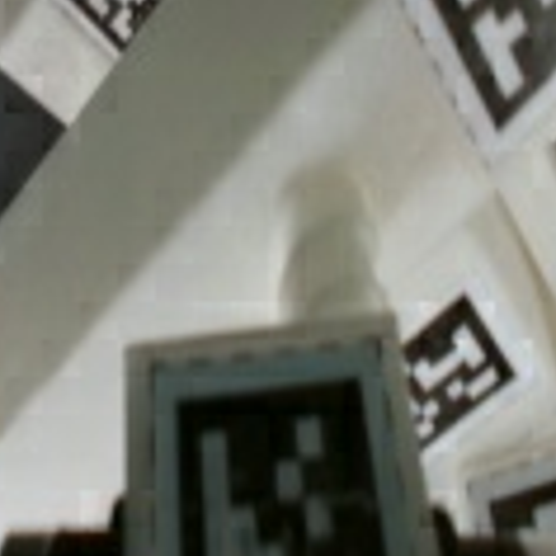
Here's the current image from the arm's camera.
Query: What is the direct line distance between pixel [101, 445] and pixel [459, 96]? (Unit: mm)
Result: 65 millimeters
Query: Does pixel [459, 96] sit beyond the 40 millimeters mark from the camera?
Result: yep
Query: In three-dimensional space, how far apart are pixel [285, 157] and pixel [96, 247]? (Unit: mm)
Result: 33 millimeters
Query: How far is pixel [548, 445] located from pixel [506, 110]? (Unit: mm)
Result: 52 millimeters
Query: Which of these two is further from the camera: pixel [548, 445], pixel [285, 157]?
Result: pixel [548, 445]
